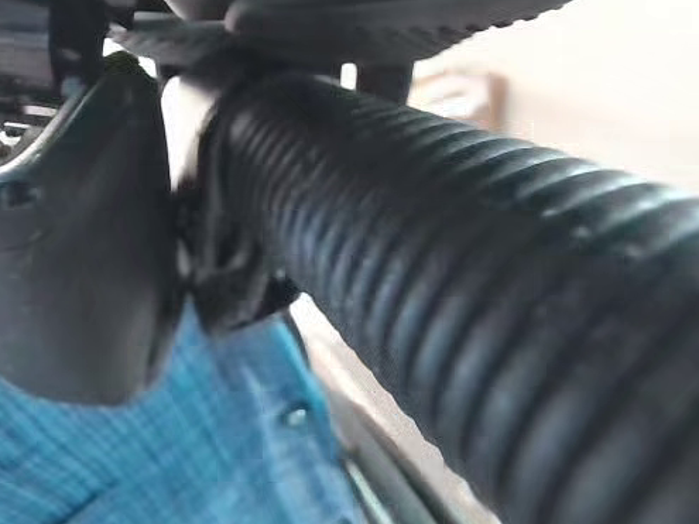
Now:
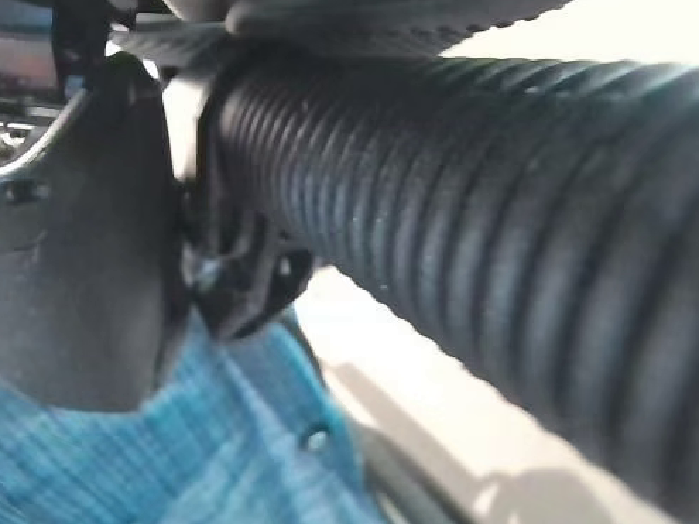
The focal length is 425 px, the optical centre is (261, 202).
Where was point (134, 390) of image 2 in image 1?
on the gripper
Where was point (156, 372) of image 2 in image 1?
on the gripper
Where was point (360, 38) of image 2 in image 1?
on the gripper
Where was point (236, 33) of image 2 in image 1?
on the gripper
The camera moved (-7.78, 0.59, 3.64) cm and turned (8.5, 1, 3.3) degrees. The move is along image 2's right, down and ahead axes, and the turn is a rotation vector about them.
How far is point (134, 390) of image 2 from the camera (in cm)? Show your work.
In image 1: it moves with the camera, so can't triangulate
Estimated depth ≈ 8.5 cm
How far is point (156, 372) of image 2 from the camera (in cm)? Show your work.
In image 1: it moves with the camera, so can't triangulate
Estimated depth ≈ 8.7 cm
